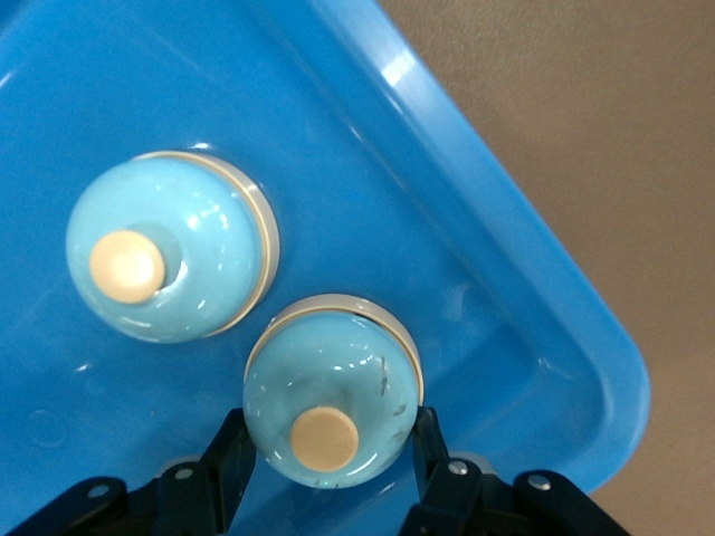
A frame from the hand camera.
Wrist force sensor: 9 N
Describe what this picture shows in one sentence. Seen from above, a black gripper reaches around one of the glossy light-blue domed objects with cream knobs that sit in a blue plastic tray on a brown surface.
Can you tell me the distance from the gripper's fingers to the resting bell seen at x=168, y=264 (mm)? 84 mm.
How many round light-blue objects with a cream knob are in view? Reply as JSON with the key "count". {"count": 2}
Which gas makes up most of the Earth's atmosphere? Nitrogen
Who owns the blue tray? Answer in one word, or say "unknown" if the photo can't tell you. Unknown
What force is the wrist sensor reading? 9 N
